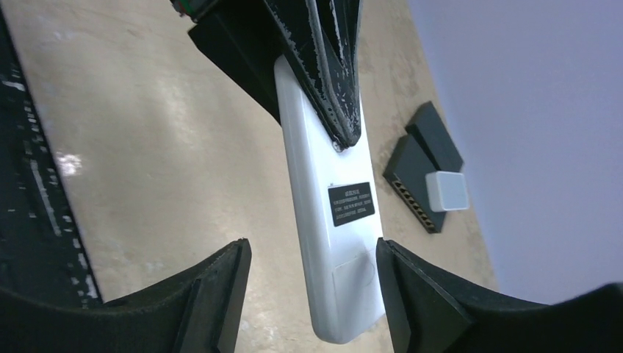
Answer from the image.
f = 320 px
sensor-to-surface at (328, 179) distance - 5.5 in
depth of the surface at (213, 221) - 12.9 in
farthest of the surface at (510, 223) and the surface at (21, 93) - the surface at (510, 223)
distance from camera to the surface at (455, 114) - 29.2 in
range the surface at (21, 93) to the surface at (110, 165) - 3.2 in
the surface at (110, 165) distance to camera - 10.9 in
